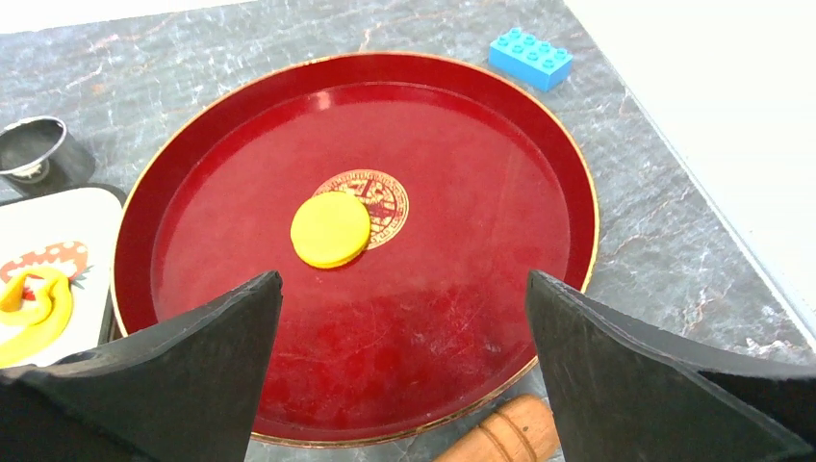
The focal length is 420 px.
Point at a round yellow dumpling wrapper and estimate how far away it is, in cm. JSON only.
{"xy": [330, 233], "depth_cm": 26.5}
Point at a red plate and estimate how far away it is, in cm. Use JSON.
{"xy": [403, 127], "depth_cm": 32.9}
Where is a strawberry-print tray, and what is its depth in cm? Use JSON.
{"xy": [61, 226], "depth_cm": 29.3}
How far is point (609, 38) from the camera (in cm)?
39.0
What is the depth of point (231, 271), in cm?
26.3
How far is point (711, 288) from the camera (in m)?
0.239
